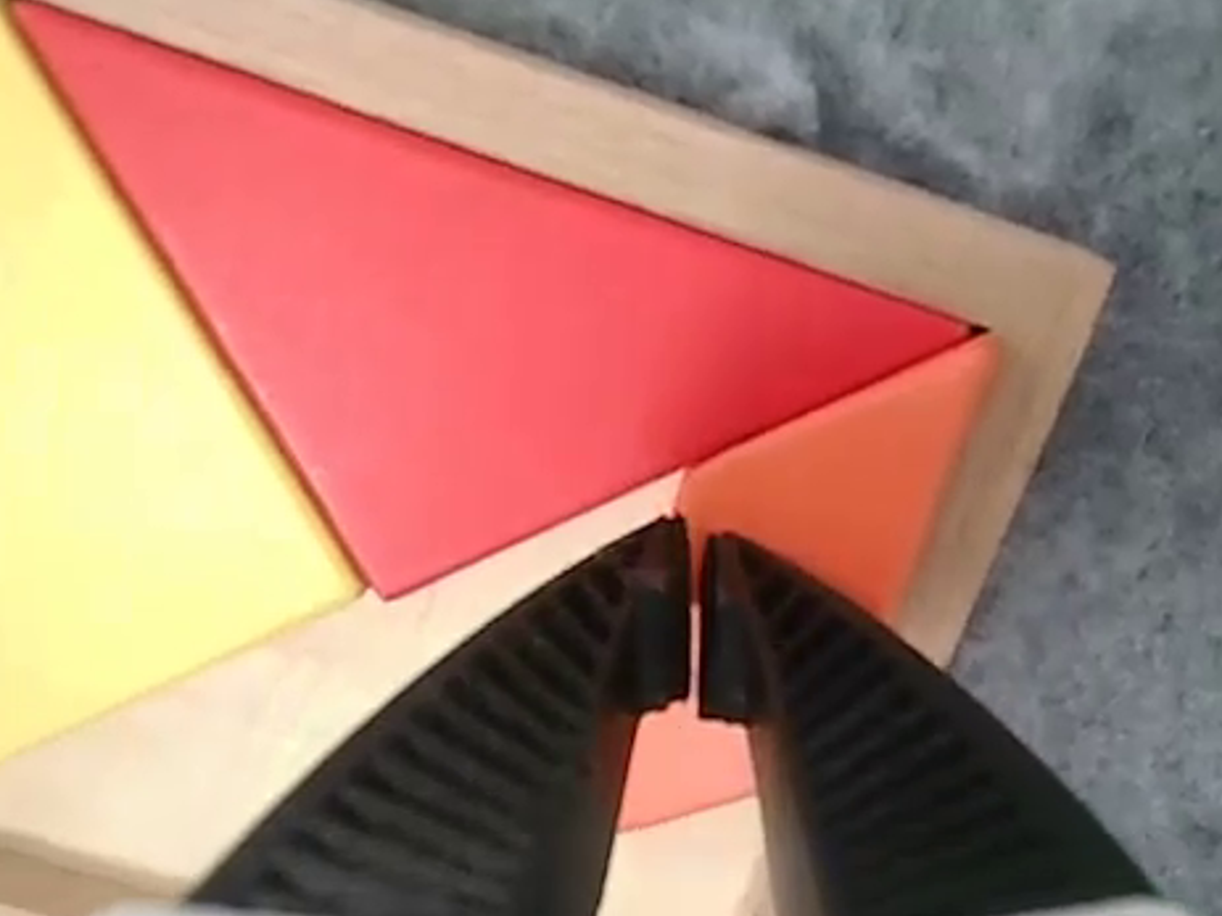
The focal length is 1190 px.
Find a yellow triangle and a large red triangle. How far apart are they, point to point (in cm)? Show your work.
Yellow triangle: pixel (122, 529), depth ≈ 12.9 cm
Large red triangle: pixel (481, 344), depth ≈ 12.2 cm
Gap across the image ≈ 4.4 cm
Depth gap = 12.9 − 12.2 = 0.7 cm
Straight-line distance = √(gap across the image² + depth gap²) = √(4.4² + 0.7²) = 4.5 cm
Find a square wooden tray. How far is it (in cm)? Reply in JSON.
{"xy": [117, 811], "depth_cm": 14.7}
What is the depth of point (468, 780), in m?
0.090
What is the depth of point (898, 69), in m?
0.123
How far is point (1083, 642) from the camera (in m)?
0.140
